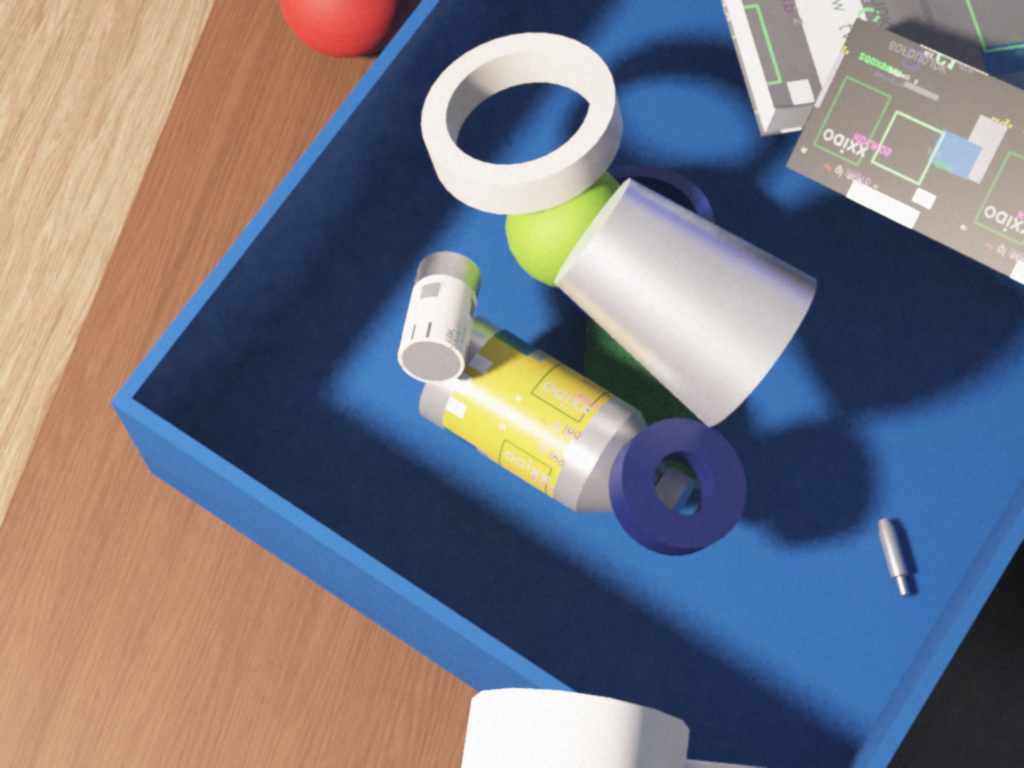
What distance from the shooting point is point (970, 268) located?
110.9 centimetres

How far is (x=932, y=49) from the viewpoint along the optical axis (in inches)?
40.66

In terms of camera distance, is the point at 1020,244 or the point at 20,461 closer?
the point at 1020,244

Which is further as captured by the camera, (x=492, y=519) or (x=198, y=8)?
(x=198, y=8)

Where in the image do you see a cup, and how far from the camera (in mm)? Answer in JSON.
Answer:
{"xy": [686, 298], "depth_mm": 934}

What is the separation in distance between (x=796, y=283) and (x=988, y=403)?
0.628 feet

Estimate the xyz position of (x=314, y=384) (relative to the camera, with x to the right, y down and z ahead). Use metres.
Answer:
(-0.108, 0.000, 1.084)

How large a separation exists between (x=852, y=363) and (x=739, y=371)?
17.4 centimetres

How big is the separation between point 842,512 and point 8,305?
1.029 metres

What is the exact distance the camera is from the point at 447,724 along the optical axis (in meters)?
1.027

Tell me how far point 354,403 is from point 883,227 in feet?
1.029

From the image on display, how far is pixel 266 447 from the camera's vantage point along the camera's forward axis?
3.518 ft

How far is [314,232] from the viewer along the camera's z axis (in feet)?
3.484

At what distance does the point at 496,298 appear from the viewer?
1102mm

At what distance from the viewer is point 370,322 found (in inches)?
43.17

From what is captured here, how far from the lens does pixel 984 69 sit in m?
1.031

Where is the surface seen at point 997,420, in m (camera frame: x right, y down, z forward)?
(0.265, 0.020, 1.080)

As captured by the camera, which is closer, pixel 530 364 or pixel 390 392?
pixel 530 364
